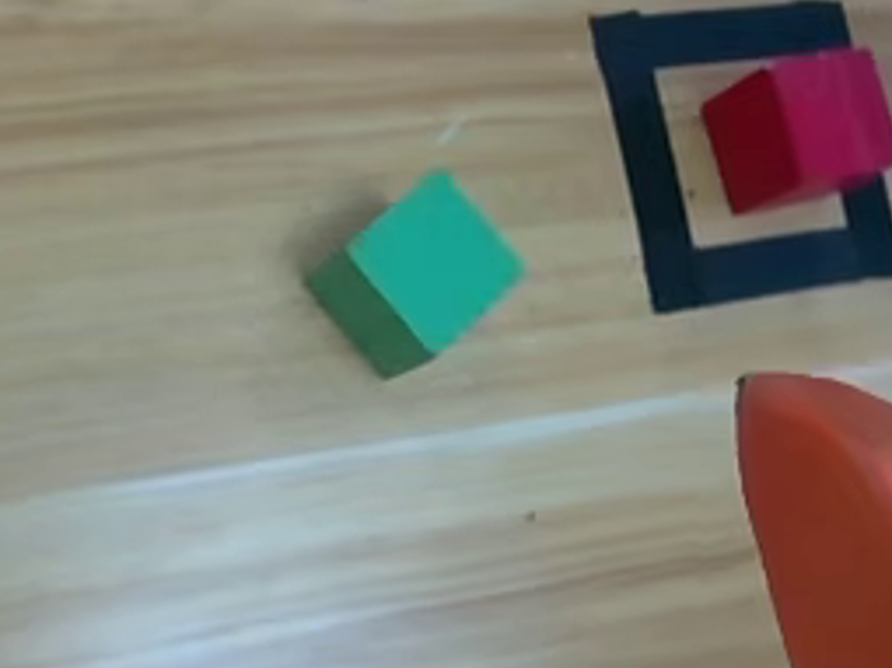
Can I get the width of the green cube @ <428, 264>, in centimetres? 5.2 centimetres.
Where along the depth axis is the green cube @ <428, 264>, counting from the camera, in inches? 15.3 inches.
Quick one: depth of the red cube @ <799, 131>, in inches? 16.7 inches.
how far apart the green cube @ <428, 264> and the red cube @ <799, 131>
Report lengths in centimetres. 13.4 centimetres.
